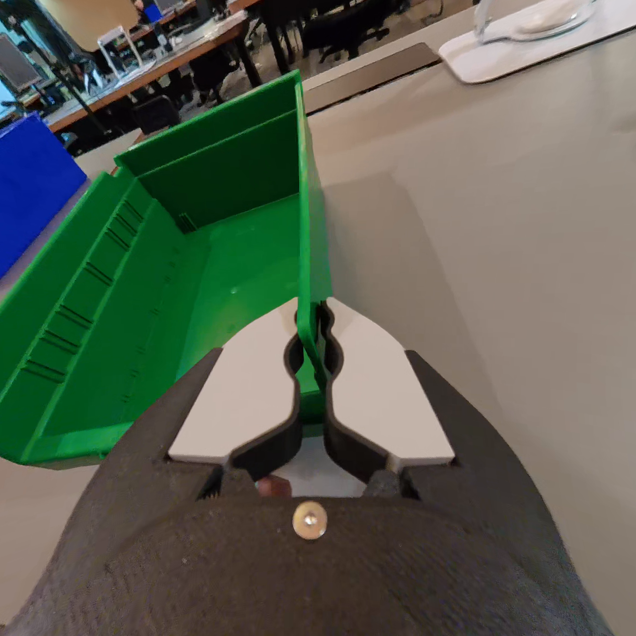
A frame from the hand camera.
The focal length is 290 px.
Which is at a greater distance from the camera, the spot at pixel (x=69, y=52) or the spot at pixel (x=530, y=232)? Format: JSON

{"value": "spot at pixel (x=69, y=52)"}

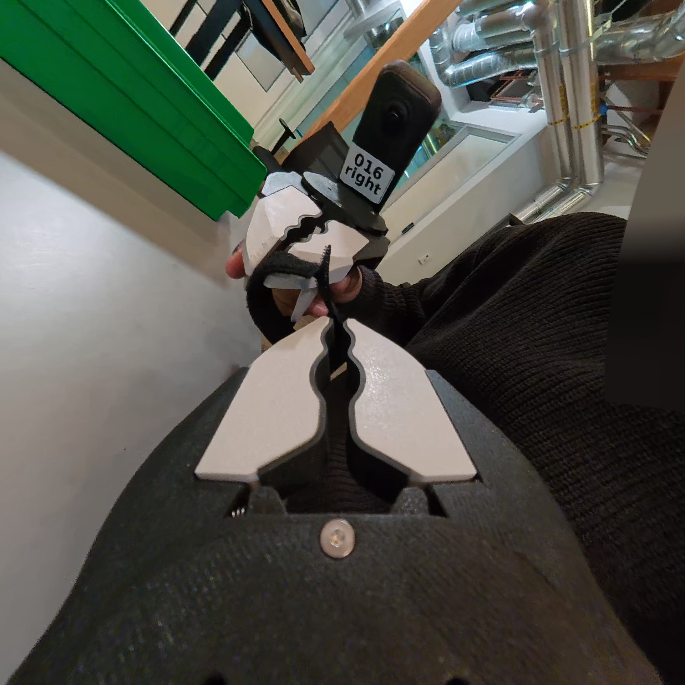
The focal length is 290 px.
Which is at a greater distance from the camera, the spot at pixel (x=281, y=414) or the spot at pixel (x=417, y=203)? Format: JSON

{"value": "spot at pixel (x=417, y=203)"}

